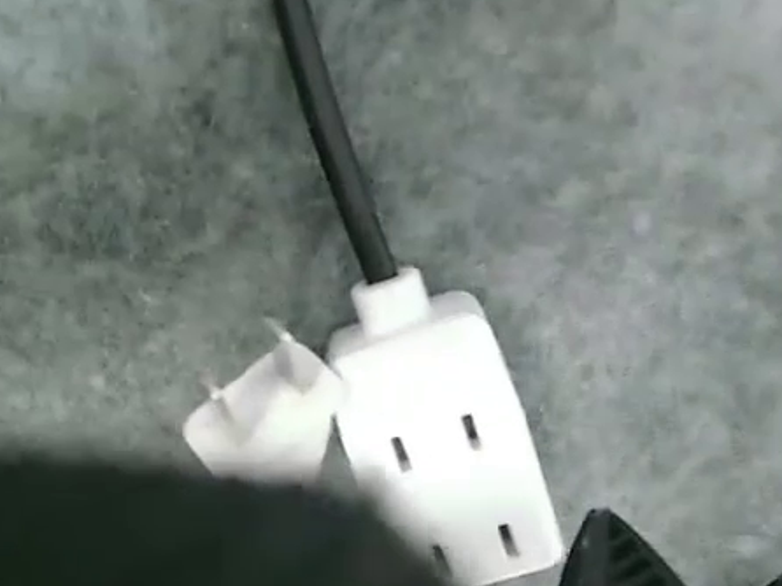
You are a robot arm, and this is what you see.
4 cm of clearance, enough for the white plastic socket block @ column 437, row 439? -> yes
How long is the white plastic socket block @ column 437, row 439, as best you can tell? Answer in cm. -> 5.8 cm
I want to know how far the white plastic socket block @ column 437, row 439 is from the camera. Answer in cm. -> 13.4 cm
